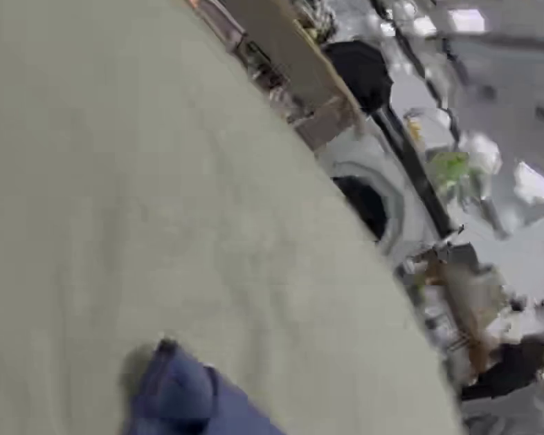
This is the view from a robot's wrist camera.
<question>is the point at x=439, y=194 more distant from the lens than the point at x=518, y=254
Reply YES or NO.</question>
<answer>NO</answer>
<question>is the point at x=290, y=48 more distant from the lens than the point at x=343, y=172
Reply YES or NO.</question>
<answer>NO</answer>
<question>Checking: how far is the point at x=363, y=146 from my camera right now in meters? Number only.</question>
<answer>1.36</answer>
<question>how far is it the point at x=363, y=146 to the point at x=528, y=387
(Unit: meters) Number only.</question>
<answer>1.02</answer>
